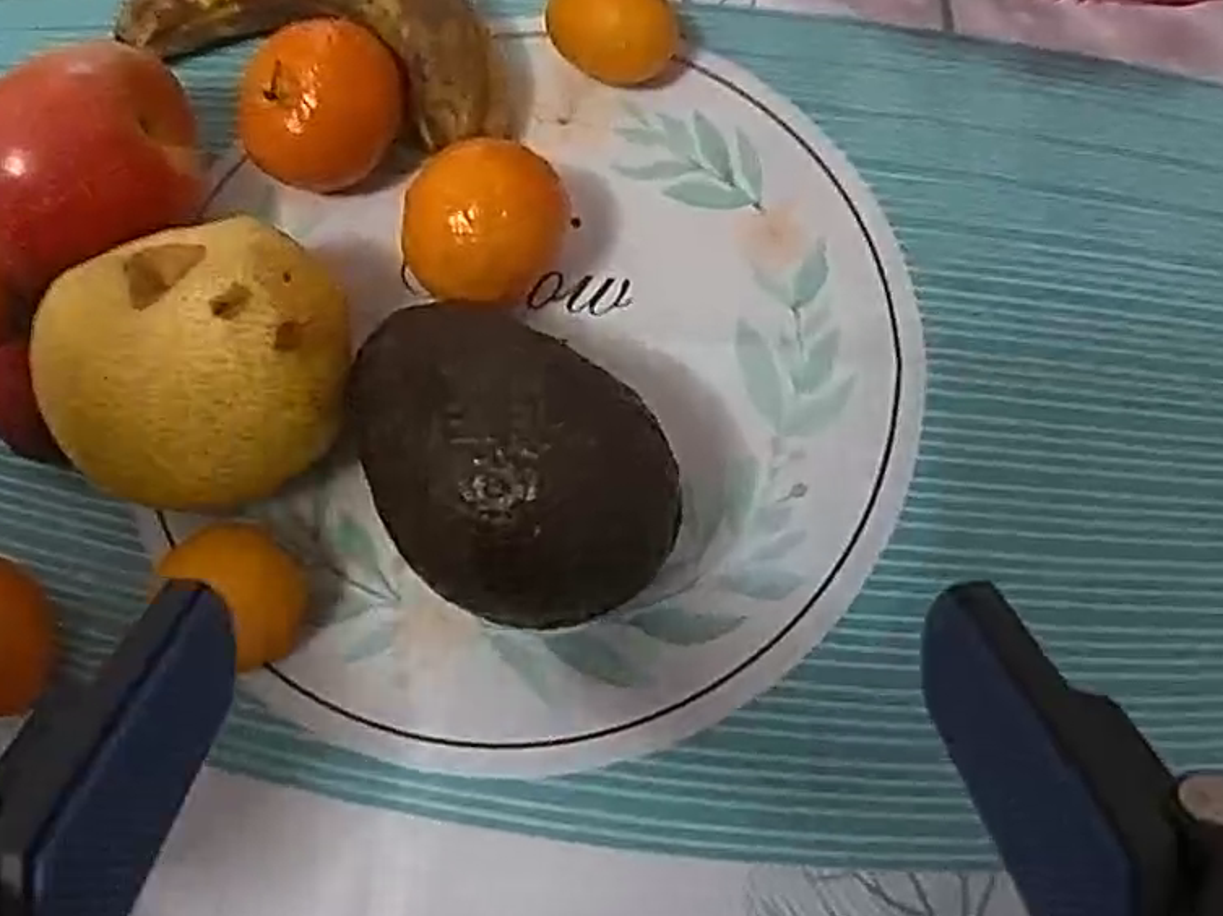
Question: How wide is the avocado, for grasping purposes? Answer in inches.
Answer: 2.9 inches

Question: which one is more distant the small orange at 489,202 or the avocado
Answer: the small orange

